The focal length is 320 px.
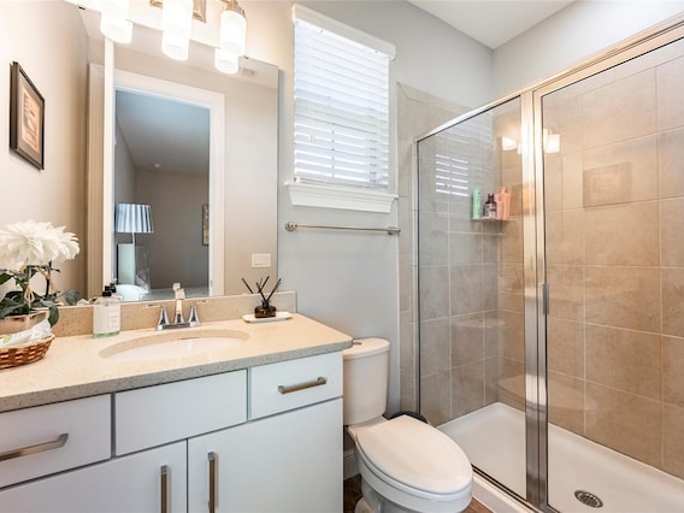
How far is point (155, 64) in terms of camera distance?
1.28 meters

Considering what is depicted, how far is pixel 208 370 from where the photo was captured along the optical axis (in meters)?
0.82

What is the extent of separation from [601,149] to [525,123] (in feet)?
1.75

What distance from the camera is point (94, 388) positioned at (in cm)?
72

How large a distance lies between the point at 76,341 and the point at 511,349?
208 cm

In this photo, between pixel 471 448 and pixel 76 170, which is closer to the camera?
pixel 76 170

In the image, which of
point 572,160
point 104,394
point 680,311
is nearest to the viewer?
point 104,394

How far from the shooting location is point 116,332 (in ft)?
3.78

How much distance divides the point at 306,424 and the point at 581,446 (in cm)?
167

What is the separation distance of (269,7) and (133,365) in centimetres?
157

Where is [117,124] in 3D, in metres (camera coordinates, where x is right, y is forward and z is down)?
(-0.83, 1.23, -0.49)

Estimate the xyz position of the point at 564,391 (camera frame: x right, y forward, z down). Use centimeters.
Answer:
(124, 174, 75)

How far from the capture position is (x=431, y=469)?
1.09 meters

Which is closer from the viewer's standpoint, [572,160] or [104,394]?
[104,394]

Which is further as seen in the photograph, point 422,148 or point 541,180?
point 422,148

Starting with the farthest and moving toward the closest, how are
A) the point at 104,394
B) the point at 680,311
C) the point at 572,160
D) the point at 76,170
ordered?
the point at 572,160 > the point at 680,311 > the point at 76,170 > the point at 104,394

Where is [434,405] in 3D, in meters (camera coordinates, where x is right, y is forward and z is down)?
(0.57, 1.96, 0.91)

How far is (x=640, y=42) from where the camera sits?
1.18 metres

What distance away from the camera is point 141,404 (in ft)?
2.51

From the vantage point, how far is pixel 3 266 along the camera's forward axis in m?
0.97

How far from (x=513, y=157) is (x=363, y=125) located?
0.90m

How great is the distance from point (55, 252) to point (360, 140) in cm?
135

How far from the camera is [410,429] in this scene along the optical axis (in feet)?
4.42
